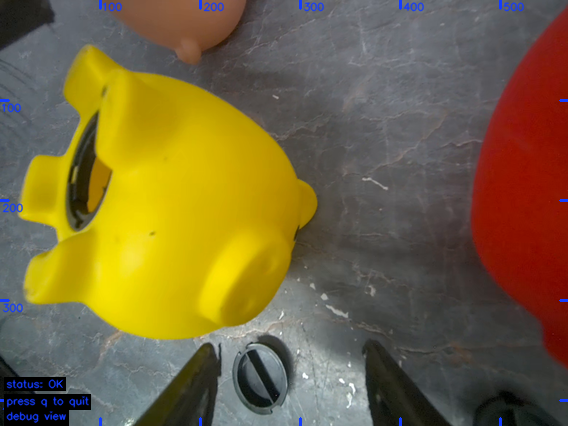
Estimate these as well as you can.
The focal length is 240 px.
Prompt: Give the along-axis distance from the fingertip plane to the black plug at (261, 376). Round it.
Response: Roughly 3 cm.

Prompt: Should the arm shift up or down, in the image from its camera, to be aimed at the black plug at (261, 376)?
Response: Shift down, then it points at the black plug at (261, 376).

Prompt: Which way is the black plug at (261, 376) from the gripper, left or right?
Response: The answer is left.

